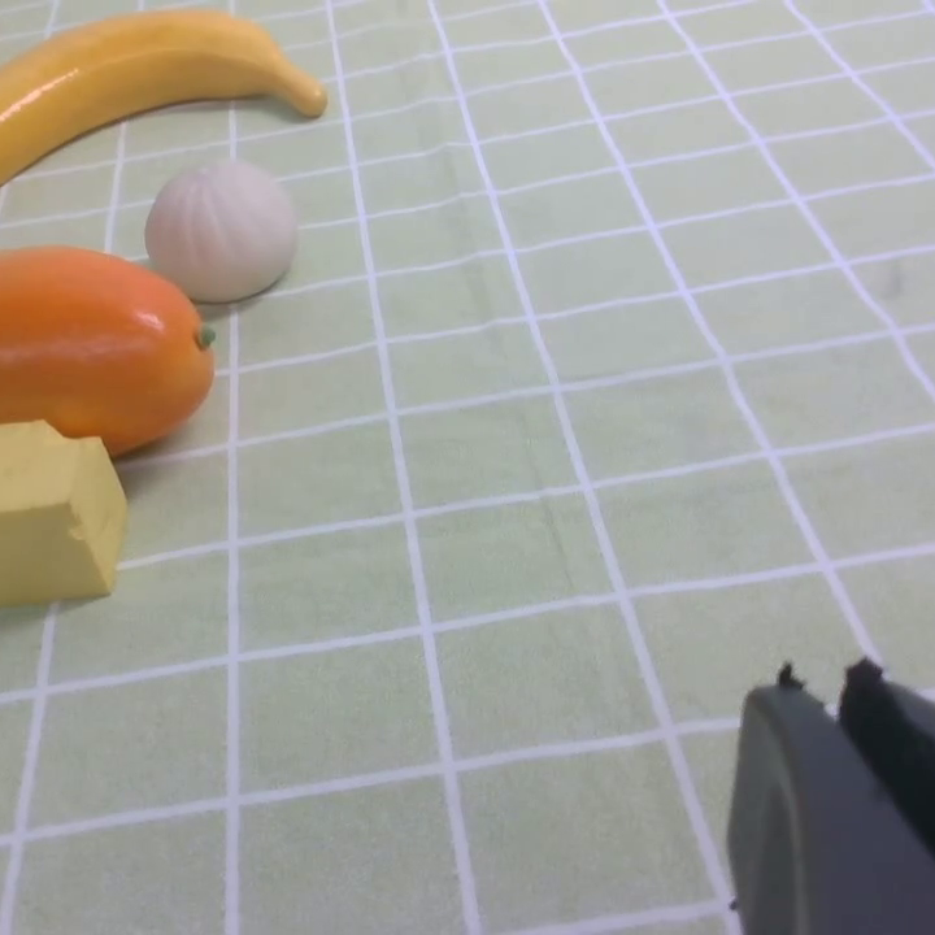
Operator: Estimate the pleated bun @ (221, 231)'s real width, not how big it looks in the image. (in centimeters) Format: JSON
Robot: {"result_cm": 5.3}
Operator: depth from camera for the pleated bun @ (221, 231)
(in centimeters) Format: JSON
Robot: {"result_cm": 39.0}
